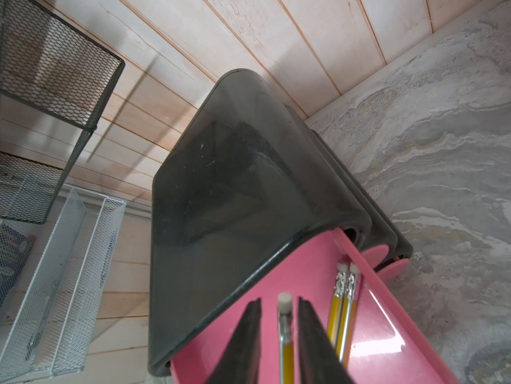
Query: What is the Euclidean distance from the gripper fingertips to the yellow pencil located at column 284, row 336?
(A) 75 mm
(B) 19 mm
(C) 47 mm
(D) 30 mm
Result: (B) 19 mm
